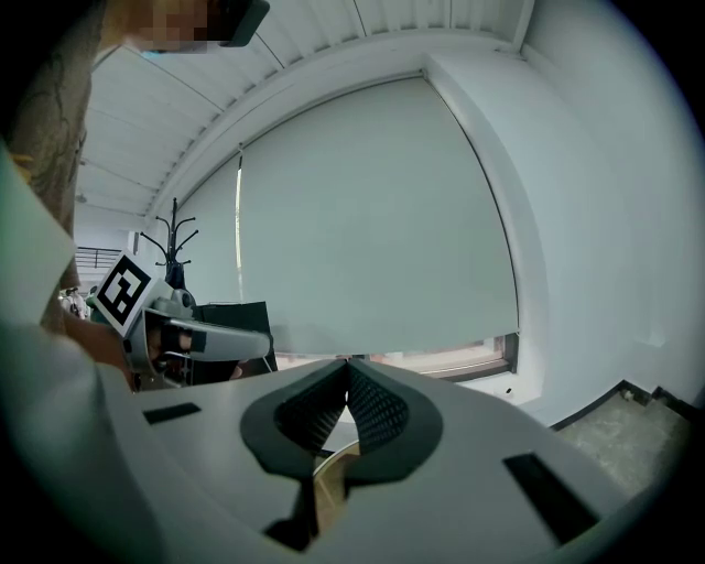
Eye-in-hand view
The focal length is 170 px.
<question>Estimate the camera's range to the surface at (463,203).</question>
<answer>roughly 0.702 m</answer>
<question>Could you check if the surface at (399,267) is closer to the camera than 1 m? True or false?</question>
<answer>true</answer>
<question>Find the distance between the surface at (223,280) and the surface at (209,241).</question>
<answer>roughly 0.454 m</answer>
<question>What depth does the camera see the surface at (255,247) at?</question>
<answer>roughly 1.073 m</answer>
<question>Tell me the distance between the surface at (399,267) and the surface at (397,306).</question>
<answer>roughly 0.196 m</answer>
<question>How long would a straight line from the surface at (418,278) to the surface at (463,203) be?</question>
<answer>roughly 0.450 m</answer>
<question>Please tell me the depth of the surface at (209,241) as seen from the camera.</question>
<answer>roughly 1.276 m</answer>
